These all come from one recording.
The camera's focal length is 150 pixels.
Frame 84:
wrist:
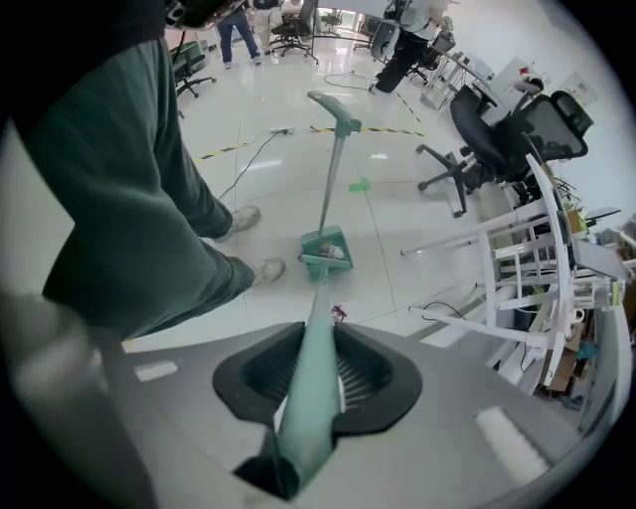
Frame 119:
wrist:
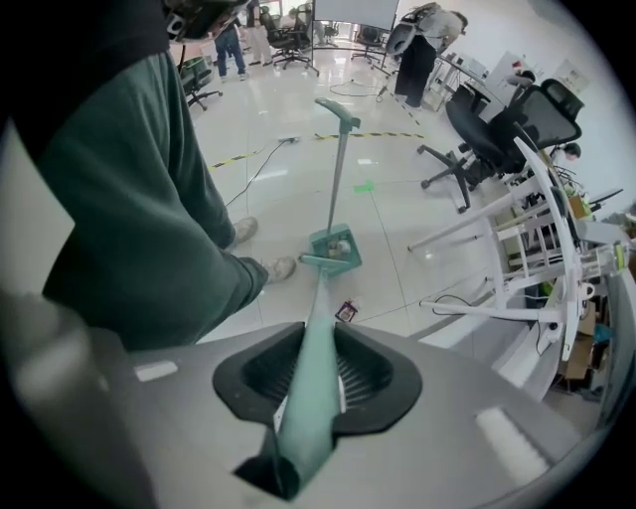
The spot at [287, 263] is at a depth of eight hundred fifteen millimetres.
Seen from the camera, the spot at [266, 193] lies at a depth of nine hundred thirty-six millimetres.
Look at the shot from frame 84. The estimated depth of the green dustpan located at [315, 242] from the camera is seven hundred fifty-nine millimetres.
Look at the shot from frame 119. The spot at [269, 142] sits one thousand fifty-five millimetres from the camera.
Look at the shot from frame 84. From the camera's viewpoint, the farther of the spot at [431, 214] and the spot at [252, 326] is the spot at [431, 214].
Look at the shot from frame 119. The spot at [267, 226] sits eight hundred eighty-three millimetres from the camera.
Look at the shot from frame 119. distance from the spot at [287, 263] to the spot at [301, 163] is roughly seven hundred thirty-three millimetres
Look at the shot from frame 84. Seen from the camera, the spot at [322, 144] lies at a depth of nine hundred fifty-eight millimetres.
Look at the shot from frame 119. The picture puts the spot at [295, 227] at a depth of eight hundred eighty-four millimetres.
